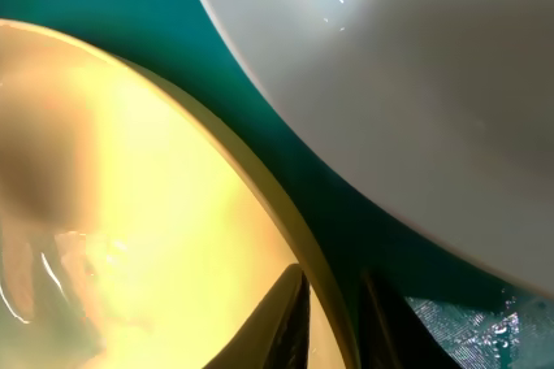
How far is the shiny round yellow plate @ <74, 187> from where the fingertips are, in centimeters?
8
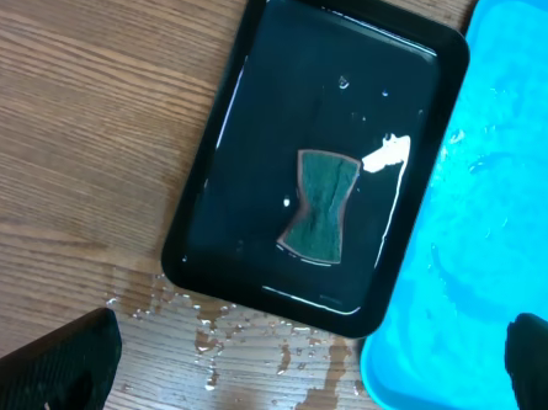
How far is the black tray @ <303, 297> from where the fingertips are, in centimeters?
27
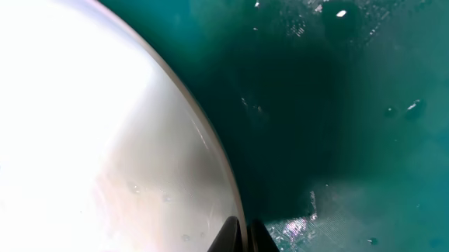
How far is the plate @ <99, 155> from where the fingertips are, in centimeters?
7
